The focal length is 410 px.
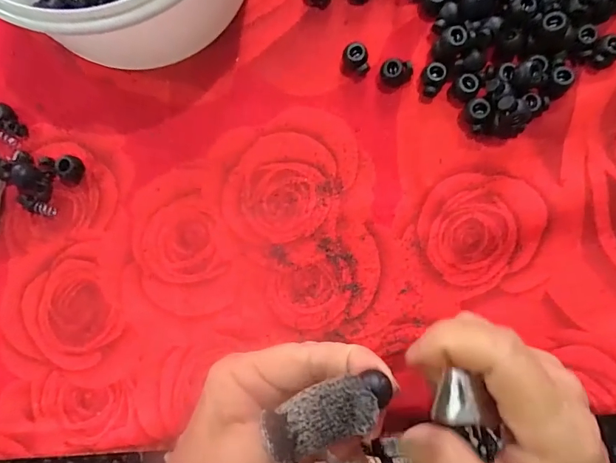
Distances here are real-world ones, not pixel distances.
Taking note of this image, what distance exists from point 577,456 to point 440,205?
0.452 ft

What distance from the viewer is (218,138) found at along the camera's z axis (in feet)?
0.871

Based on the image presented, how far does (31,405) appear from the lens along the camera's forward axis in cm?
25.1

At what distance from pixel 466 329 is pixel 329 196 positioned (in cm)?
12.1

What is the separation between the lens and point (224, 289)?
9.98 inches

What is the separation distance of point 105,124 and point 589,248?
0.308m

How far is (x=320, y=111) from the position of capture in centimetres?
26.5

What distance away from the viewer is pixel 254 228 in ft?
0.842

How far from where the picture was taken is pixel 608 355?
0.231 metres

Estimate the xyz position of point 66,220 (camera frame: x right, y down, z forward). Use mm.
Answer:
(-154, -7, 263)

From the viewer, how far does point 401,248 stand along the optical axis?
9.82 inches

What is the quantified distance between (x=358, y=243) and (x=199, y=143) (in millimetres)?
120

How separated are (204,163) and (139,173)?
0.042m

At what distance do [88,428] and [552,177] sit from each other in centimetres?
31.5

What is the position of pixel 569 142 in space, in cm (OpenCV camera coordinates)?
(15.7, -5.3, 24.8)

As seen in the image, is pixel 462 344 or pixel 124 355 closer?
pixel 462 344

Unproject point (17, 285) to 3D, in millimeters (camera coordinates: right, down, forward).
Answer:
(-180, 33, 256)

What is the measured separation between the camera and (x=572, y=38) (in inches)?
9.51

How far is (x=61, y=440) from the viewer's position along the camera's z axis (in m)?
0.251

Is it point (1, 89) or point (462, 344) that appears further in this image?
point (1, 89)
